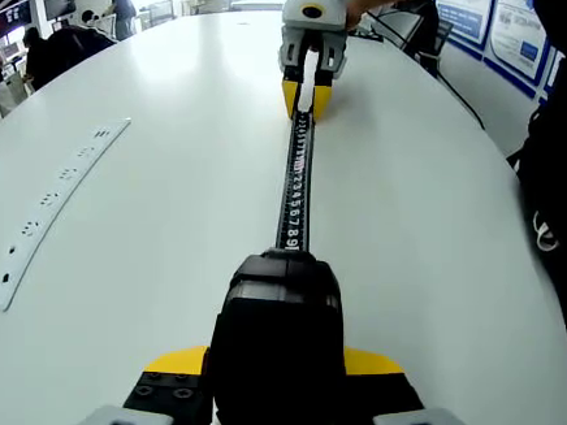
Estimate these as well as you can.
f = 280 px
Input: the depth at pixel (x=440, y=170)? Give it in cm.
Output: 27.9
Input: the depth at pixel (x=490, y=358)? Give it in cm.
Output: 13.5
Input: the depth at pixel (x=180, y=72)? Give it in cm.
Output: 47.3
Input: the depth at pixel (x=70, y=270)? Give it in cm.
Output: 17.0
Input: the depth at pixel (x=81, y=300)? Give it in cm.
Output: 15.5
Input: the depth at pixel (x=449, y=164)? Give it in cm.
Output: 29.0
